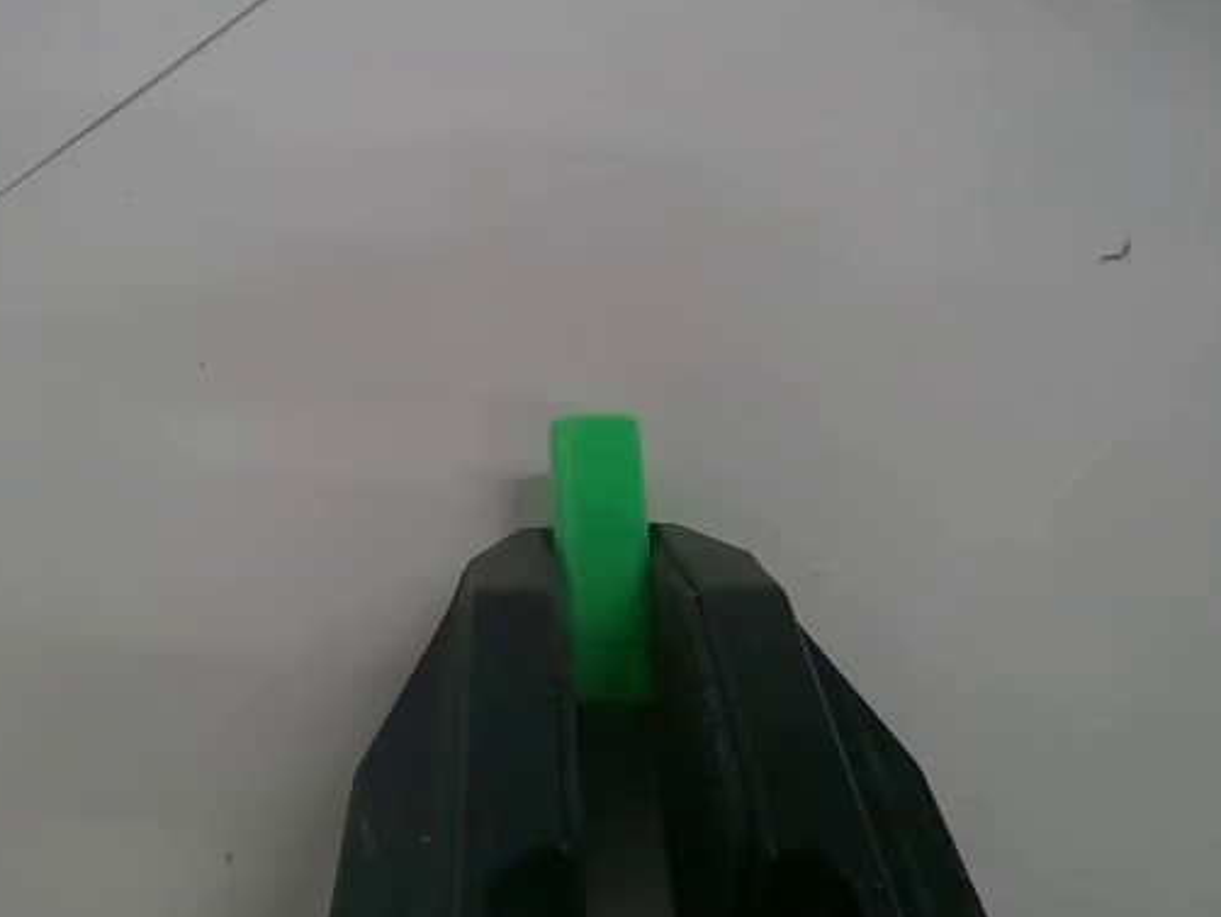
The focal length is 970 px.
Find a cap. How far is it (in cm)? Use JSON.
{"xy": [599, 538], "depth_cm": 9.1}
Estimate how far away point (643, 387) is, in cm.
11.8
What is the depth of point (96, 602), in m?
0.106
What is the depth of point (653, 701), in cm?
8.6
